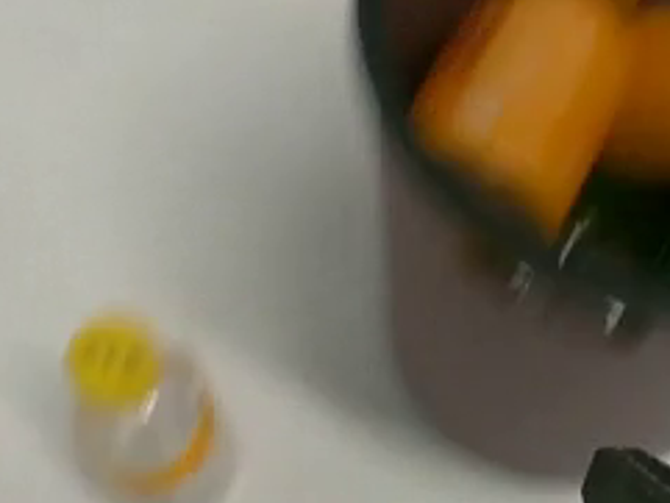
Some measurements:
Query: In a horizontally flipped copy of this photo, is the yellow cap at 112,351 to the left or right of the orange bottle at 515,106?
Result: right
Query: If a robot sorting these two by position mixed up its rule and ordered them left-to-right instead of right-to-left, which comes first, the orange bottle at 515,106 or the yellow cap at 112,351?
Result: the yellow cap
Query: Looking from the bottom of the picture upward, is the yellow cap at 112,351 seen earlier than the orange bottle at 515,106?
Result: yes
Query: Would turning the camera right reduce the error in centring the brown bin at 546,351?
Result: yes
